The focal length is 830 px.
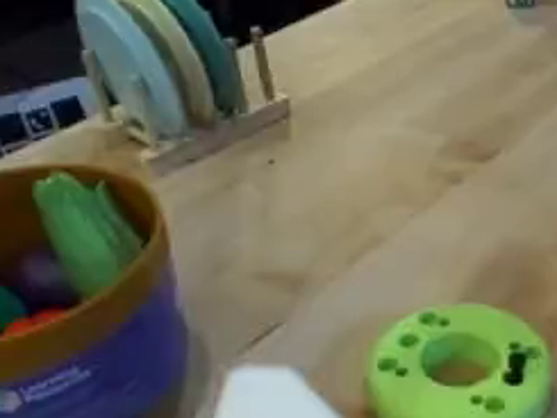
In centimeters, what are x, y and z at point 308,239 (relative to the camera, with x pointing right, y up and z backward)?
(1.9, -1.9, -52.4)

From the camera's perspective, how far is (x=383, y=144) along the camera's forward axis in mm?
618

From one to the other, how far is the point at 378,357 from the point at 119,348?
0.392 feet

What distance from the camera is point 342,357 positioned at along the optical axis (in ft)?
1.40

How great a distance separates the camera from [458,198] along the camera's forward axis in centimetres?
54.0

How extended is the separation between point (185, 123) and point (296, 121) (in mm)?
90

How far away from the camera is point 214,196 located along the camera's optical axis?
1.927ft

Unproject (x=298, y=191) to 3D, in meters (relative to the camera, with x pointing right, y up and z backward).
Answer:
(0.015, 0.011, -0.574)

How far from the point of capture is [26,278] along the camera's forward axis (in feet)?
1.39

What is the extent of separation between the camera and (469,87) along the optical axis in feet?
2.23

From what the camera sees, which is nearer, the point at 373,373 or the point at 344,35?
the point at 373,373

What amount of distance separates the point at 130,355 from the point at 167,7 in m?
0.32

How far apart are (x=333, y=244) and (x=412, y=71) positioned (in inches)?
10.30

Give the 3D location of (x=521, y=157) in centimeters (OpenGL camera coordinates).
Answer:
(17.2, 3.7, -57.2)

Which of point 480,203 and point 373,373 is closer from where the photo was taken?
point 373,373

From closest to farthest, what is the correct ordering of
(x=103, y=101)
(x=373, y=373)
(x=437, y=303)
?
(x=373, y=373)
(x=437, y=303)
(x=103, y=101)

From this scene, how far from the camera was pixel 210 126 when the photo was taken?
641 millimetres

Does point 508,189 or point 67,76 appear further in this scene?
point 67,76

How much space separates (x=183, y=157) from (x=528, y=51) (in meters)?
0.32

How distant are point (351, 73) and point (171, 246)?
268mm

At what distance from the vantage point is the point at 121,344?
1.142ft

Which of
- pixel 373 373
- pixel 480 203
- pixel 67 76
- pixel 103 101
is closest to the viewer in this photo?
pixel 373 373

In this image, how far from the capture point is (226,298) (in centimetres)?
48.7
